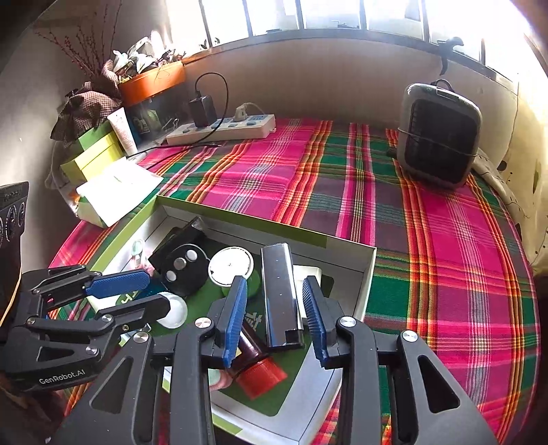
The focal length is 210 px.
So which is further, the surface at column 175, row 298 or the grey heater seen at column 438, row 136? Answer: grey heater seen at column 438, row 136
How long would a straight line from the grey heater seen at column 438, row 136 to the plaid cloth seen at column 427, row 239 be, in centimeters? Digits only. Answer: 13.6
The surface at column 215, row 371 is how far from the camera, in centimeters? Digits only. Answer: 10.7
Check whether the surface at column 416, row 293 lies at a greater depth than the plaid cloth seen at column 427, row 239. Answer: No
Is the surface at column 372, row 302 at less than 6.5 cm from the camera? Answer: No
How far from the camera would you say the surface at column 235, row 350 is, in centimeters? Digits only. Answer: 7.6
